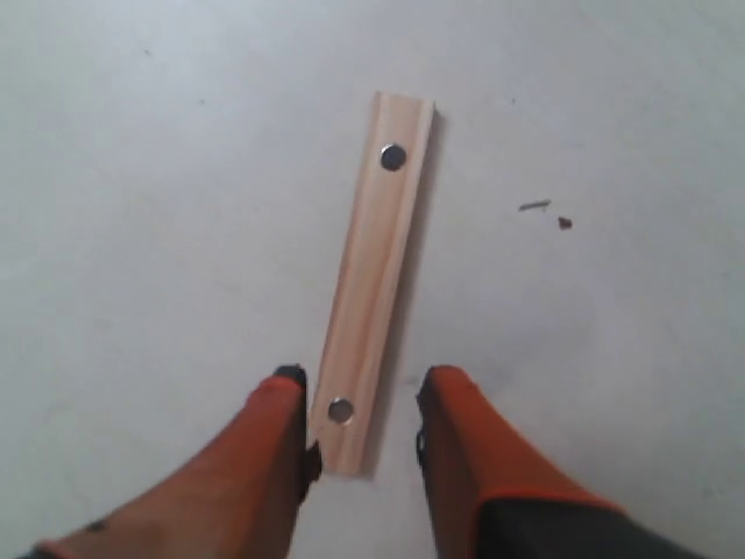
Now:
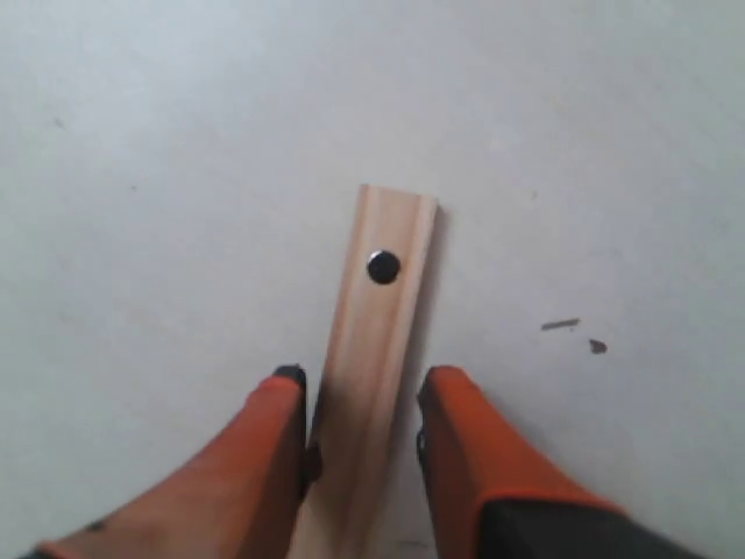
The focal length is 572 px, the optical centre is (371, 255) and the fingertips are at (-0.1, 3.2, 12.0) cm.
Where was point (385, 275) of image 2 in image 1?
[394, 162]
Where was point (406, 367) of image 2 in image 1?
[409, 246]
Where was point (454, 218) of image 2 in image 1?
[448, 121]
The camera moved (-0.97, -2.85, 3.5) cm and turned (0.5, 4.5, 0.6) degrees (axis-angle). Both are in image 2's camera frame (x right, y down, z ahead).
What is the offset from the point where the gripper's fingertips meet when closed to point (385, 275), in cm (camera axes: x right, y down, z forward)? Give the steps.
Match in image 1: (394, 162)
Lens distortion: small
Corrected for the turn = (394, 162) rotated by (-0.5, -4.5, -0.6) degrees = (348, 167)
Shift in y = 167 − 275 = -108 px
Pixels from centre = 167 − 255 = -88 px
Depth = (focal length × move down − pixels from centre × move ahead) / shift = (572 × (-2.85) − (-88) × 3.5) / (-108) = (-1630.2 − (-308)) / (-108) = -1322.2 / (-108) = 12.2 cm
Right of the camera = (x − centre x) × depth / focal length = (385 − 371) × 12.2 / 572 = 0.3 cm
Down from the camera = (y − centre y) × depth / focal length = (275 − 255) × 12.2 / 572 = 0.4 cm
Offset = (right, down, depth) − fingertips = (0.3, 0.4, 12.2) − (-0.1, 3.2, 12.0) = (0.4, -2.8, 0.2) cm
Would closing now pinch that exact spot? no
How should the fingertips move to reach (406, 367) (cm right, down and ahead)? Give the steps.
Match in image 1: (409, 246)
Lens distortion: small
Corrected for the turn = (409, 246) rotated by (-0.5, -4.5, -0.6) degrees = (364, 251)
Shift in y = 251 − 367 = -116 px
Pixels from centre = 251 − 255 = -4 px
Depth = (focal length × move down − pixels from centre × move ahead) / shift = (572 × (-2.85) − (-4) × 3.5) / (-116) = (-1630.2 − (-14)) / (-116) = -1616.2 / (-116) = 13.9 cm
Right of the camera = (x − centre x) × depth / focal length = (406 − 371) × 13.9 / 572 = 0.9 cm
Down from the camera = (y − centre y) × depth / focal length = (367 − 255) × 13.9 / 572 = 2.7 cm
Offset = (right, down, depth) − fingertips = (0.9, 2.7, 13.9) − (-0.1, 3.2, 12.0) = (1.0, -0.5, 1.9) cm
Would closing now pinch that exact spot? no
